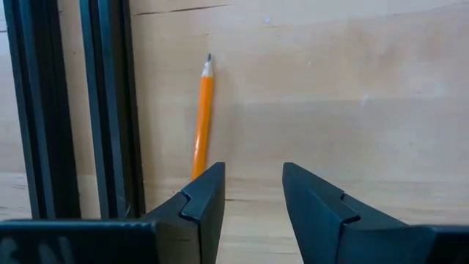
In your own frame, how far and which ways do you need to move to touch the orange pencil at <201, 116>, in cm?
left 3.2 centimeters, then up 1.3 centimeters, then forward 5.1 centimeters
